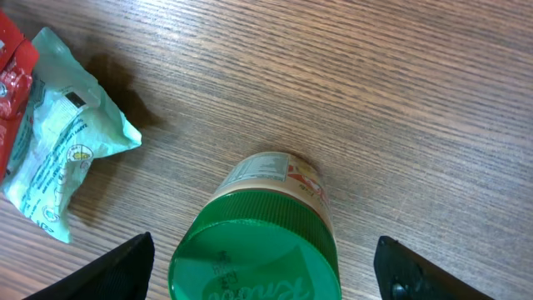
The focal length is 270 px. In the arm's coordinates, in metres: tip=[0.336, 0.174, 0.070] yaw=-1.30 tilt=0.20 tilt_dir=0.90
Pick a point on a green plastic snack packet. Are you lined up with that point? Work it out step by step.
Green plastic snack packet: pixel (77, 129)
Going straight down, the gripper lands at: (263, 248)
Error right in the picture ≈ -0.108 m
Error up in the picture ≈ 0.031 m
Picture right, in the arm's axes = (cos(yaw), sin(yaw)) = (cos(-1.30), sin(-1.30)) = (0.267, -0.964)
Picture up, in the arm's axes = (-sin(yaw), cos(yaw)) = (0.964, 0.267)
Move = error right × picture right + error up × picture up = -0.108 × (0.267, -0.964) + 0.031 × (0.964, 0.267) = (0.001, 0.112) m
New position = tip + move = (0.336, 0.174) + (0.001, 0.112) = (0.337, 0.286) m
Length of the move = √(0.001² + 0.112²) = 0.112 m
Lined up (within 0.02 m)? 0.112 ≥ 0.02, so no
